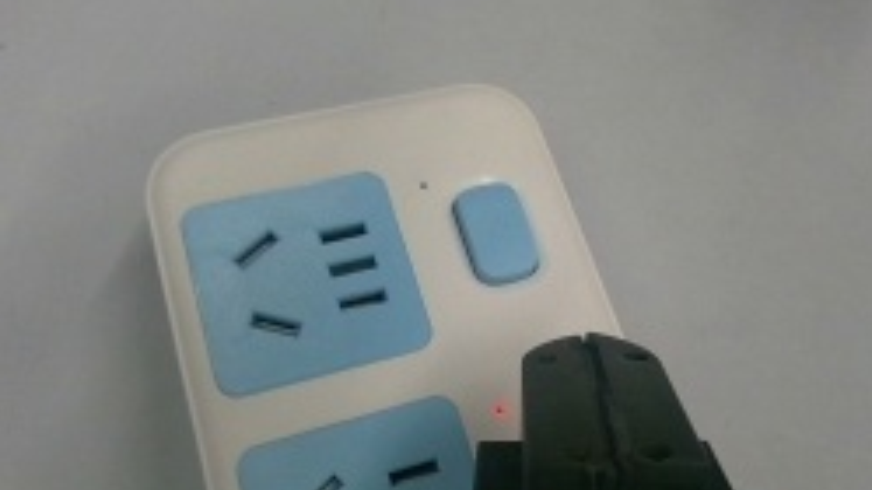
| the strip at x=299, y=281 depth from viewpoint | 0.124 m |
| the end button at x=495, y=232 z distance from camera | 0.132 m |
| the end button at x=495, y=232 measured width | 0.012 m |
